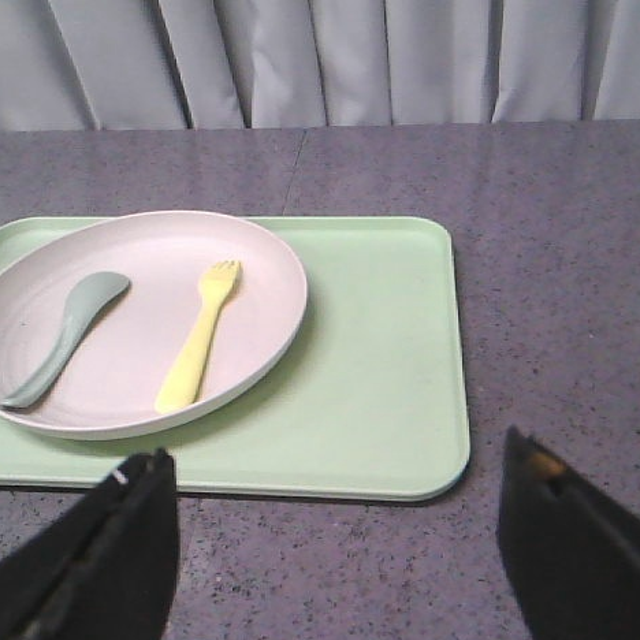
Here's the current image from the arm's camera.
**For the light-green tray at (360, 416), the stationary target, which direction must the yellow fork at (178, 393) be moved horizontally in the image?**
right

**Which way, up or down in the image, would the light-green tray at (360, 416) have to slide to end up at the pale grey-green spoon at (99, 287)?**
up

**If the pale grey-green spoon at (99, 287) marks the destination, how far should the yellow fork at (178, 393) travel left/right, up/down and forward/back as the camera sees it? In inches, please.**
2.7 to the left / 2.6 up / 2.6 forward

